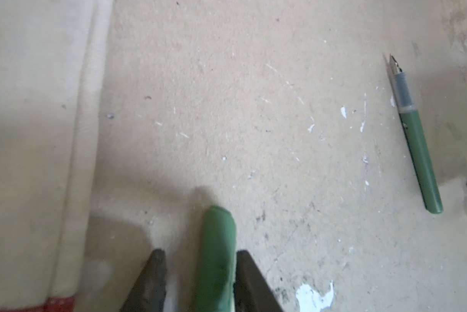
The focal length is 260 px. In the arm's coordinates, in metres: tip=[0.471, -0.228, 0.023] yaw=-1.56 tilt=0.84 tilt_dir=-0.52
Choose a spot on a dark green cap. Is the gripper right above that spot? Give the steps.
Dark green cap: at (217, 233)
Spot straight below the gripper: (187, 260)
Offset right in the picture ≈ 0.009 m
Offset up in the picture ≈ 0.011 m
Picture right, in the arm's axes = (cos(yaw), sin(yaw)) = (cos(-1.56), sin(-1.56)) = (0.011, -1.000)
Picture up, in the arm's axes = (-sin(yaw), cos(yaw)) = (1.000, 0.011)
Move = offset right × picture right + offset up × picture up = 0.009 × (0.011, -1.000) + 0.011 × (1.000, 0.011) = (0.011, -0.009) m
New position = tip + move = (0.471, -0.228) + (0.011, -0.009) = (0.482, -0.237) m
Length of the move = √(0.011² + (-0.009)²) = 0.014 m
Lined up (within 0.02 m)? 0.014 < 0.02, so yes
